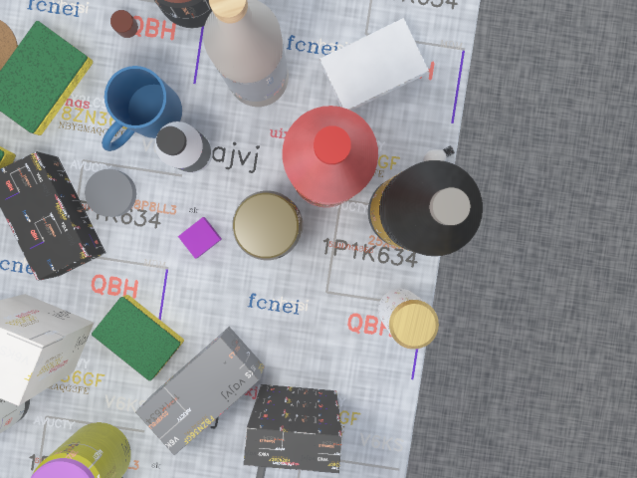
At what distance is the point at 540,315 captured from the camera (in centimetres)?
168.7

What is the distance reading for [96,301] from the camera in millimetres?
874

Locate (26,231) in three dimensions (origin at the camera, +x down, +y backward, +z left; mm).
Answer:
(-9, -802, 334)

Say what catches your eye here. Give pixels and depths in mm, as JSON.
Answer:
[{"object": "cylinder", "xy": [123, 24], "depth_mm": 840}, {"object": "box", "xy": [37, 346], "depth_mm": 710}]

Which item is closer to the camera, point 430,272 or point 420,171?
point 420,171

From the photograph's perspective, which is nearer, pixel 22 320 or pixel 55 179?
pixel 22 320

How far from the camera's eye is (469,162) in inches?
66.05

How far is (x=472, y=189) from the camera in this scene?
621mm

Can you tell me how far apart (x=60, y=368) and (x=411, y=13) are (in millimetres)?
598

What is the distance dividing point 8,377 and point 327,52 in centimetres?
51.9

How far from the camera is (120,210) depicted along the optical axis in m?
0.85

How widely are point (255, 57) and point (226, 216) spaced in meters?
0.26

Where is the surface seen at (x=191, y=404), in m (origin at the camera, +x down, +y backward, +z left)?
(0.188, -0.796, 0.144)

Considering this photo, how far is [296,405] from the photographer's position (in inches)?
31.04

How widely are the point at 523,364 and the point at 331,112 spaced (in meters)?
1.24

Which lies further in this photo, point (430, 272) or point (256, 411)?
point (430, 272)

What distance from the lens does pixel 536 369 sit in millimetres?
1690

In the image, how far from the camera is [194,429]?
796 millimetres
